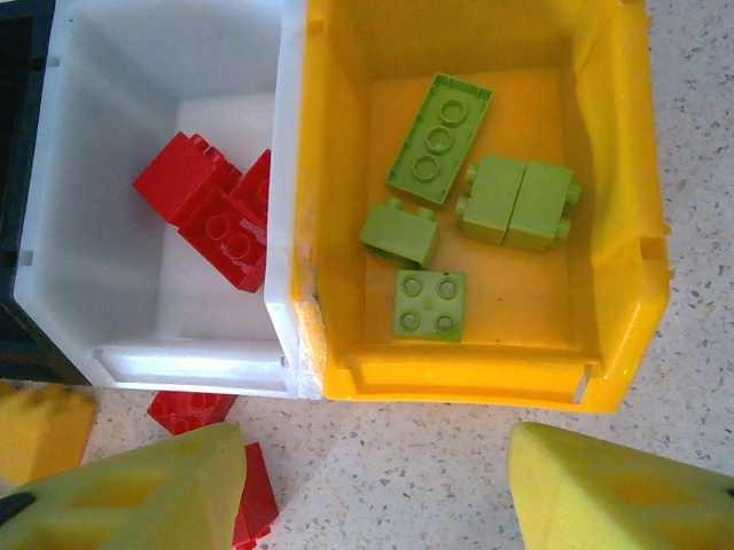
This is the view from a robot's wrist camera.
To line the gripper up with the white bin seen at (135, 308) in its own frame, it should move 12.6 centimeters to the left and 4.6 centimeters down.
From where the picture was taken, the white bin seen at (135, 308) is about 23.7 centimeters away.
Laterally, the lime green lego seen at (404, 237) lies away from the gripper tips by 1.4 centimeters to the right.
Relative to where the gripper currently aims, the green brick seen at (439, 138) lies 3.4 centimeters to the right and 3.6 centimeters up.
